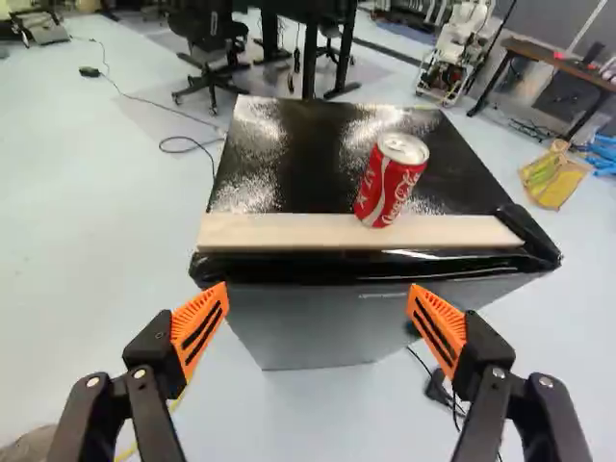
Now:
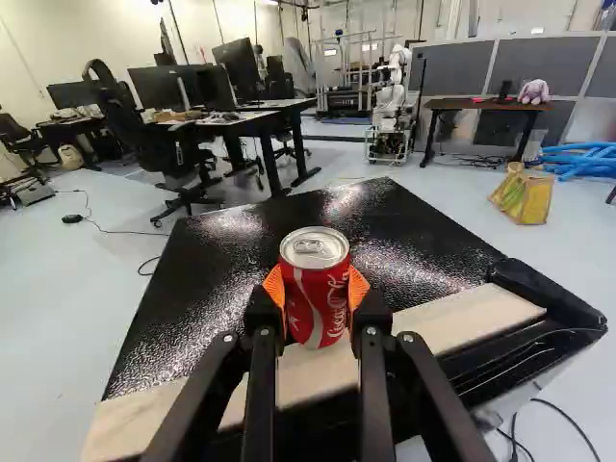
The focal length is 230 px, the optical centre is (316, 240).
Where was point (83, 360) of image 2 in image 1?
[111, 213]
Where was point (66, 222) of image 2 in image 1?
[84, 75]
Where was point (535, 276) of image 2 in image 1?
[529, 221]
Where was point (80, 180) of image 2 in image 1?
[96, 28]
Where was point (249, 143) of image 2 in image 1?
[290, 29]
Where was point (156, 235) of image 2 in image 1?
[177, 112]
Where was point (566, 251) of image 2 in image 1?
[562, 240]
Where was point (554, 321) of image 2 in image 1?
[525, 250]
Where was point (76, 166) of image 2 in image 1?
[92, 8]
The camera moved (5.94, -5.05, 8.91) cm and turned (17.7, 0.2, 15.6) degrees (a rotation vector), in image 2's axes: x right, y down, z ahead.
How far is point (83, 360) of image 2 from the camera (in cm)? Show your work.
Same point in image 1: (111, 213)
Lens distortion: too large to triangulate
Depth ≈ 104.7 cm
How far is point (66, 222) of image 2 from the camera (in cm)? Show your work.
Same point in image 1: (84, 75)
Lens distortion: too large to triangulate
Depth ≈ 225.6 cm
